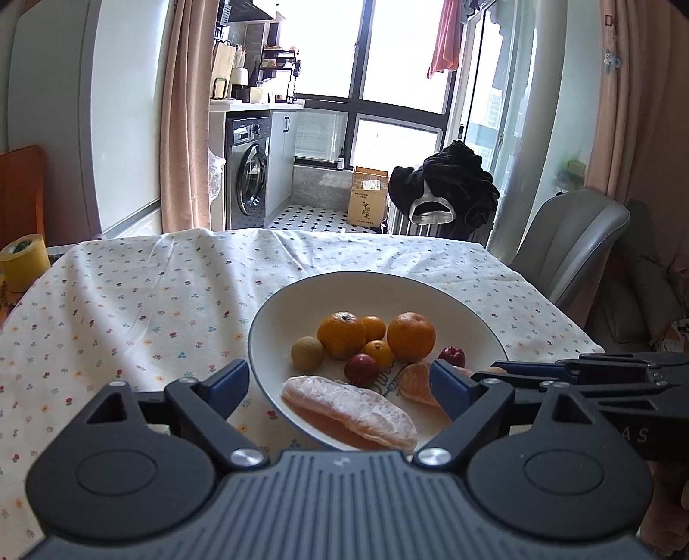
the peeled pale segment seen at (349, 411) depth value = 187 mm
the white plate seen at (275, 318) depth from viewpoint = 256 mm
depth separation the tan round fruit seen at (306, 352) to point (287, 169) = 2289 mm
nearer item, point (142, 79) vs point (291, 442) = point (291, 442)
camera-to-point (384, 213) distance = 2437 mm
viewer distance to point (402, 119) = 2447 mm
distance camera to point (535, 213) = 1144 mm
